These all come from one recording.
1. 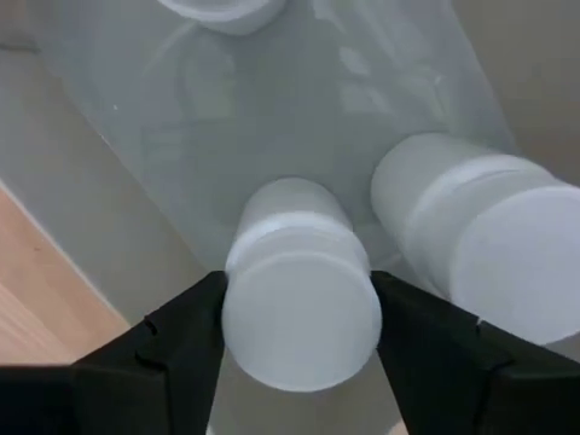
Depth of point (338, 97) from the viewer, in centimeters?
13.8 cm.
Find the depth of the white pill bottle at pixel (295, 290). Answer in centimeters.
8.1 cm.
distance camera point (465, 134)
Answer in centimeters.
14.3 cm.
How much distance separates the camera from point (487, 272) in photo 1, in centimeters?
7.8 cm.
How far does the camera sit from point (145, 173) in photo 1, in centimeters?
14.5 cm.
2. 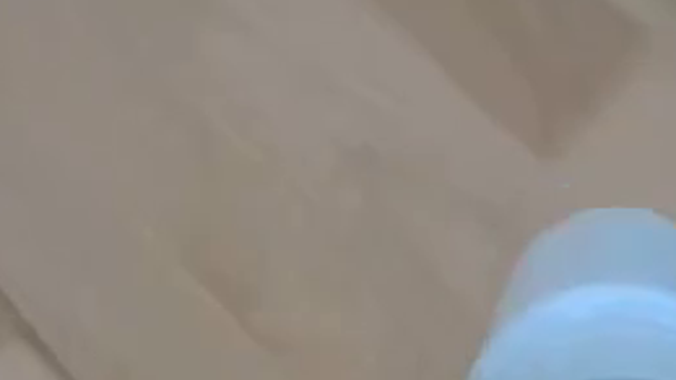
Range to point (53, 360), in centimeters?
27.9 cm.
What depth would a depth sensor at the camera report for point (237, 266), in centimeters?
26.4 cm.
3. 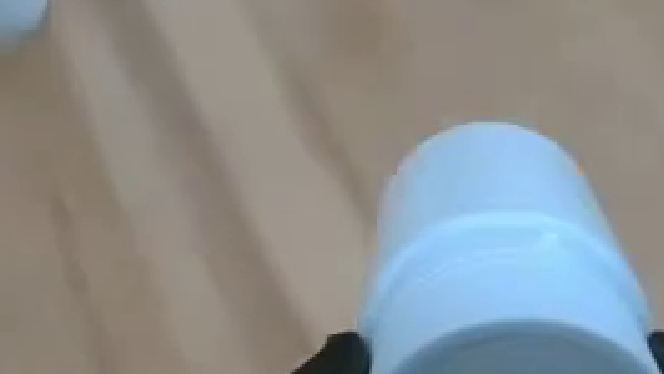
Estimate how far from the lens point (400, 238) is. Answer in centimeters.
11.2 cm.
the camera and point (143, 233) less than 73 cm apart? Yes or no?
Yes.
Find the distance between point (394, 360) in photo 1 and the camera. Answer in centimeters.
9.0 cm.
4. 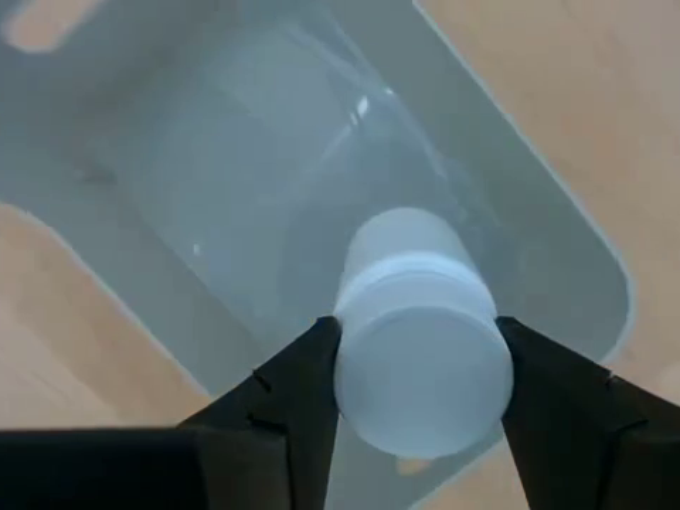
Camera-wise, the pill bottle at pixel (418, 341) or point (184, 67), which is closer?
The pill bottle at pixel (418, 341).
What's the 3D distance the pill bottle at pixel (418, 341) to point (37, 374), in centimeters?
23.2 cm.
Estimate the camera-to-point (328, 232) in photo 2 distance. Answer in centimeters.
25.6 cm.
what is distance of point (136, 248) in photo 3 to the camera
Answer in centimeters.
33.6 cm.
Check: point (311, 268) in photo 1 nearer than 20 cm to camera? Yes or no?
Yes.
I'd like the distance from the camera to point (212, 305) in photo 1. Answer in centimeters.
8.2 cm.
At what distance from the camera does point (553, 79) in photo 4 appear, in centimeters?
19.4 cm.
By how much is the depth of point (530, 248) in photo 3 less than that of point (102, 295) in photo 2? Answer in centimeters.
18.5 cm.
